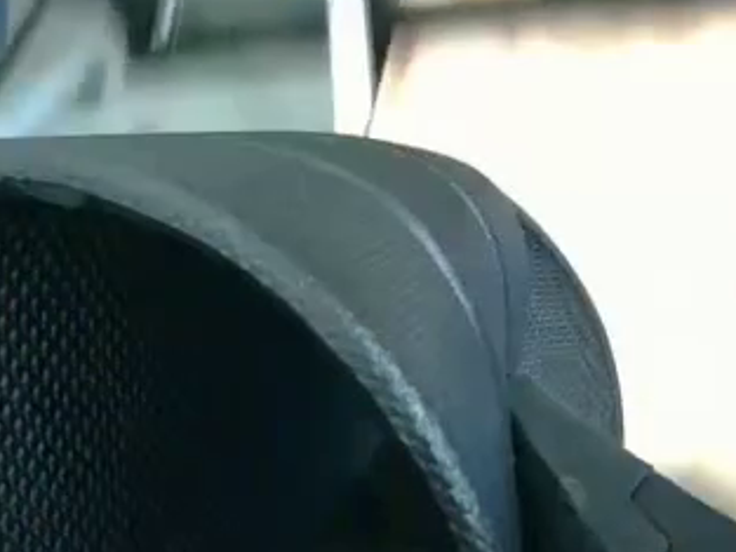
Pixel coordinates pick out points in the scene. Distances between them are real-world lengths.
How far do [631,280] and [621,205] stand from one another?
65mm

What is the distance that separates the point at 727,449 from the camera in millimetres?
421

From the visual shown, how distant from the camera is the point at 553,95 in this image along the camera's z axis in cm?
61.6

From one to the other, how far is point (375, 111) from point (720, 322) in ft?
1.119

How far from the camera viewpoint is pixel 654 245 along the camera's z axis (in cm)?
51.1

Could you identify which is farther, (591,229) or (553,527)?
(591,229)

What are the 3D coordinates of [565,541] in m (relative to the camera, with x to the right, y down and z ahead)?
(0.019, 0.025, 0.070)

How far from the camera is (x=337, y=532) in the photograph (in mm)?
65

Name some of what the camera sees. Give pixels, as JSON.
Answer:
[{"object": "black slide", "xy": [29, 398]}]

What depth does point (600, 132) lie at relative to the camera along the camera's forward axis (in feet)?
1.905

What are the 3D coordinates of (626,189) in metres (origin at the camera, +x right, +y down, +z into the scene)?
(0.188, -0.063, 0.544)

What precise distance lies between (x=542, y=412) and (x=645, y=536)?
0.030 meters

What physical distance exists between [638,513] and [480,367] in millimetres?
25

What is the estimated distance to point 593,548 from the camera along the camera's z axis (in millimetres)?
63

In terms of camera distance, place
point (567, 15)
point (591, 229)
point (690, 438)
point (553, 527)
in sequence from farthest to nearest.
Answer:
point (567, 15)
point (591, 229)
point (690, 438)
point (553, 527)

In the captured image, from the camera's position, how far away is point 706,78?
22.79 inches

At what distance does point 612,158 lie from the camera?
56.2 cm
